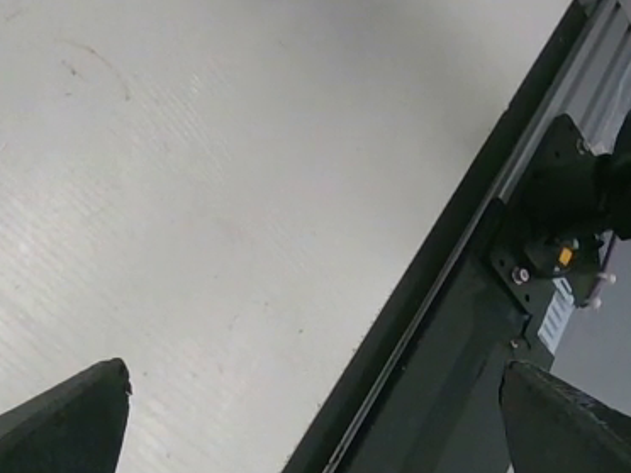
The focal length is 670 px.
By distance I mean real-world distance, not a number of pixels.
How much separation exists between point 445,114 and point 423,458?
0.858 feet

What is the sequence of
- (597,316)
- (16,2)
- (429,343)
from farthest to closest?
(597,316) > (429,343) > (16,2)

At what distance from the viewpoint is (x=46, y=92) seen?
13.21 inches

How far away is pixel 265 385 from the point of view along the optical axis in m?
0.382

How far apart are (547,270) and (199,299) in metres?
0.321

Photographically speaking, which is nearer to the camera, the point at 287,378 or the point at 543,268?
the point at 287,378

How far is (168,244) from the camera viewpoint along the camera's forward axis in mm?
361

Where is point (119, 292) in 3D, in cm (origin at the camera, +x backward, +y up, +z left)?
(-33.9, -2.9, 10.0)

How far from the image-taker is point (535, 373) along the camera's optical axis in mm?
130

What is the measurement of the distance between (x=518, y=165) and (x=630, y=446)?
1.643ft

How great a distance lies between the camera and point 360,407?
42.5cm

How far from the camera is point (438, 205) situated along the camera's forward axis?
506mm

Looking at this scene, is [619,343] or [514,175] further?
[619,343]

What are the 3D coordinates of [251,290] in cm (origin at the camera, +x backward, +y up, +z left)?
(-38.8, -3.2, 3.7)

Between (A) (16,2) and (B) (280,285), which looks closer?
(A) (16,2)

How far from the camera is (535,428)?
0.124 meters

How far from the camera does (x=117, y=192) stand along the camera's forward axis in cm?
34.9

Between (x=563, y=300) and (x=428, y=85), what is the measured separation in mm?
224

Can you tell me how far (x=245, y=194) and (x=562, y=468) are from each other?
30.8 centimetres

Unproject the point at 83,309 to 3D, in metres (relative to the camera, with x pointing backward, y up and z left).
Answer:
(-0.326, -0.036, 0.114)

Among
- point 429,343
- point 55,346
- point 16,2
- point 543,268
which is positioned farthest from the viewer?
point 543,268

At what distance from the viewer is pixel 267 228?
15.89 inches

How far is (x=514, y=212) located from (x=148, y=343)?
333 mm
